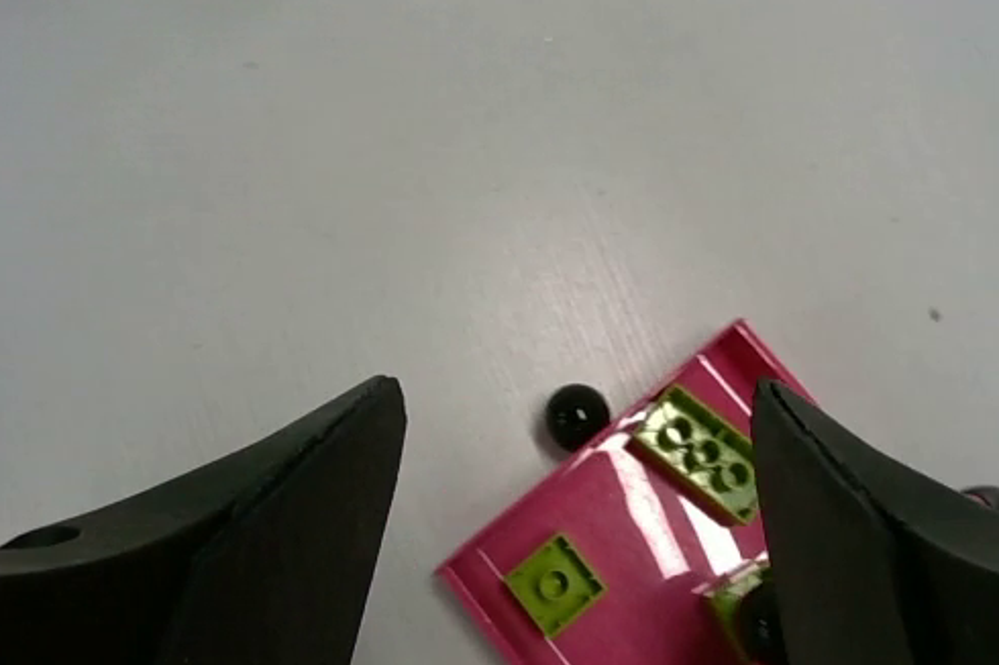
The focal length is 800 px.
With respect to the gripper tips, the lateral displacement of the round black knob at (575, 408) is 0.4 inches left.
